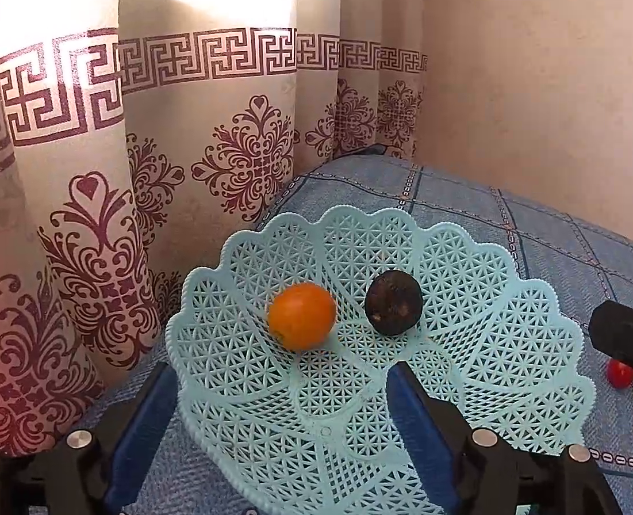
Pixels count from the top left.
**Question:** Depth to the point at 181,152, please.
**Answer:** ~12.9 inches.

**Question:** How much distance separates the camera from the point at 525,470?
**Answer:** ~2.5 inches.

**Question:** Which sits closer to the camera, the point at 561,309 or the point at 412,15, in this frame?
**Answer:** The point at 561,309.

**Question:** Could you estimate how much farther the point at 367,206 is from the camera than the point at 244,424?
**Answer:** ~8.8 inches.

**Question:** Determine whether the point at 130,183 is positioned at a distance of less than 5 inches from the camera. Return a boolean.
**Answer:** False

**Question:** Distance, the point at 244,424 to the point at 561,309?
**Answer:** ~11.1 inches.

